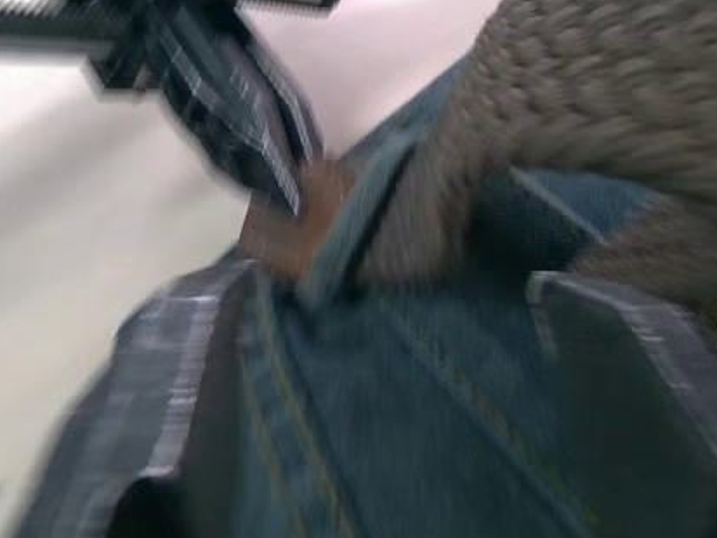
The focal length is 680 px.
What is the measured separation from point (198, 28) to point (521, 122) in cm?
10.5

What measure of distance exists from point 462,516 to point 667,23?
0.316ft

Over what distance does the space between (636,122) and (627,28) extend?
0.015 m

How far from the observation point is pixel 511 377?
133mm

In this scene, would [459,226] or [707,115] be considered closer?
[707,115]

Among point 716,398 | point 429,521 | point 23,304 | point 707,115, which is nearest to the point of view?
point 716,398

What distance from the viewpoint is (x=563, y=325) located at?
9.3 cm

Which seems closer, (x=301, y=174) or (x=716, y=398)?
(x=716, y=398)

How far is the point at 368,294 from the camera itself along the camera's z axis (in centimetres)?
17.0

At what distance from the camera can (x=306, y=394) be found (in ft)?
0.533

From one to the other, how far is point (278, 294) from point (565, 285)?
0.324 ft

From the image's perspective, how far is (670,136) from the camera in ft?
0.297

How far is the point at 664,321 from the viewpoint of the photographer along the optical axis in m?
0.076

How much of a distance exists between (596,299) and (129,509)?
0.058 meters

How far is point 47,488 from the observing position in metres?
0.059

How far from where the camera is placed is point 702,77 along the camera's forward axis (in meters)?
0.090

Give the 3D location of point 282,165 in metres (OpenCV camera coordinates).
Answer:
(-0.019, -0.025, 0.167)

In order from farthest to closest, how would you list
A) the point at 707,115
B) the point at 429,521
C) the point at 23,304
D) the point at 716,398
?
the point at 23,304
the point at 429,521
the point at 707,115
the point at 716,398

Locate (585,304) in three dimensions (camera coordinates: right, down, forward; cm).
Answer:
(2.9, 0.4, 8.7)

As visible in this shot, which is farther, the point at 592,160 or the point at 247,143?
the point at 247,143

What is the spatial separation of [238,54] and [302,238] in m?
0.054

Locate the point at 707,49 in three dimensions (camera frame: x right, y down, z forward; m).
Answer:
(0.047, -0.029, 0.090)

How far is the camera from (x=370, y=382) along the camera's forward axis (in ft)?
0.523
